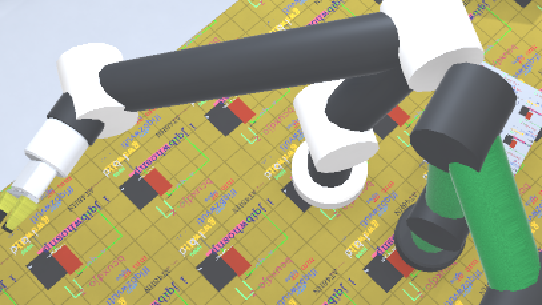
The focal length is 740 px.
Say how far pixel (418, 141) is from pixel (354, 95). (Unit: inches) 6.5 inches
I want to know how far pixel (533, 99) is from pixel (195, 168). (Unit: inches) 22.7 inches
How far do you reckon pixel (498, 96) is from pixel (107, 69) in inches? 21.2 inches
